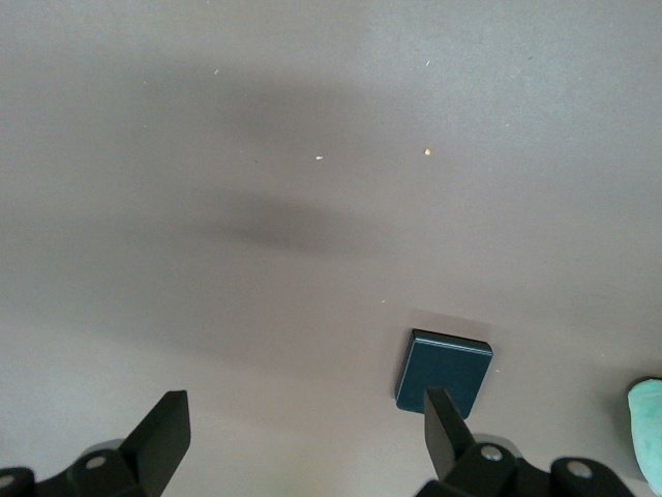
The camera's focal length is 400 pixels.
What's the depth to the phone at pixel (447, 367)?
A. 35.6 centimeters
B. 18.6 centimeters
A
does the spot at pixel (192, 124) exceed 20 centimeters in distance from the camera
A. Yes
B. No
A
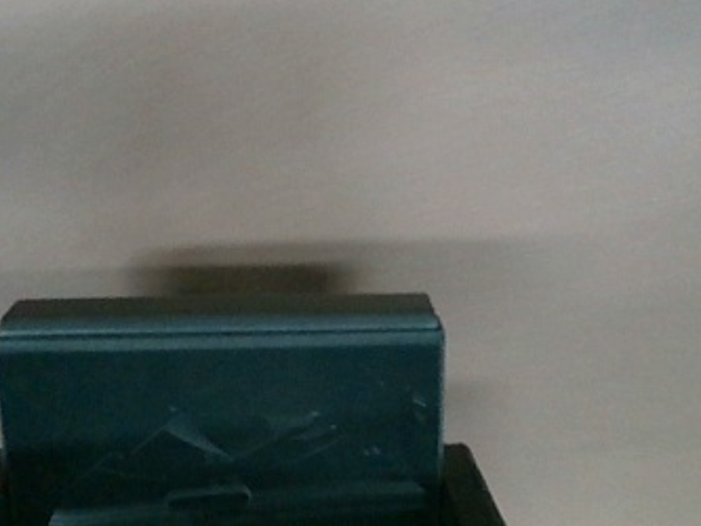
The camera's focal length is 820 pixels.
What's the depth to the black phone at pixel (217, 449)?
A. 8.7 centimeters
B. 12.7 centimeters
B
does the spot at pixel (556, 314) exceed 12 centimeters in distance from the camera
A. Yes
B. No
A
